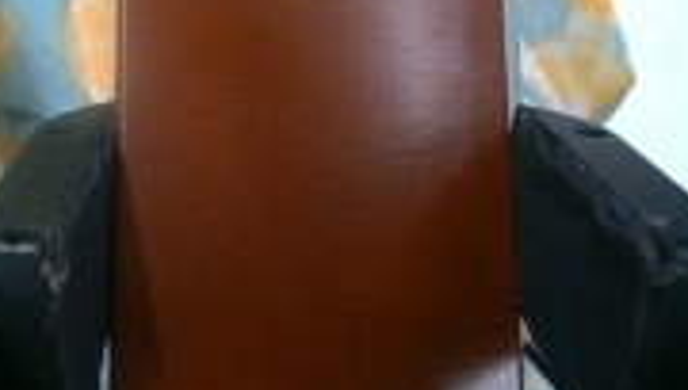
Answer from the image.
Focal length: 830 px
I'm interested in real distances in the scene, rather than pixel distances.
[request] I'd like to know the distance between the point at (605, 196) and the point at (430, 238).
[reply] About 1.7 cm.
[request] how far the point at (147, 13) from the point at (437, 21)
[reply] About 3.1 cm.
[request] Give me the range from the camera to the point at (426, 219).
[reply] About 8.7 cm.
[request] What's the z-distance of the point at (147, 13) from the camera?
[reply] About 8.4 cm.
